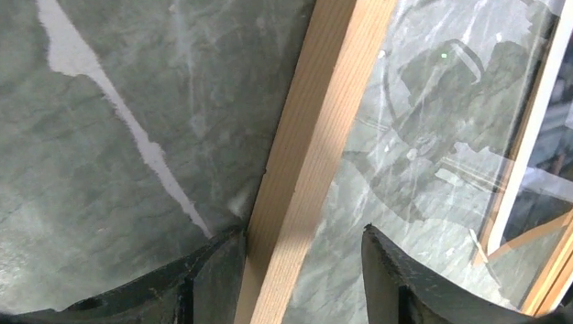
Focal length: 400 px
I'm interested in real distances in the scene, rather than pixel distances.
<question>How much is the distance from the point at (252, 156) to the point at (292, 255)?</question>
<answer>1.6 inches</answer>
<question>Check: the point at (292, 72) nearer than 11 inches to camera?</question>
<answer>yes</answer>
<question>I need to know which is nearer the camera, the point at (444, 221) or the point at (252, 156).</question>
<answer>the point at (252, 156)</answer>
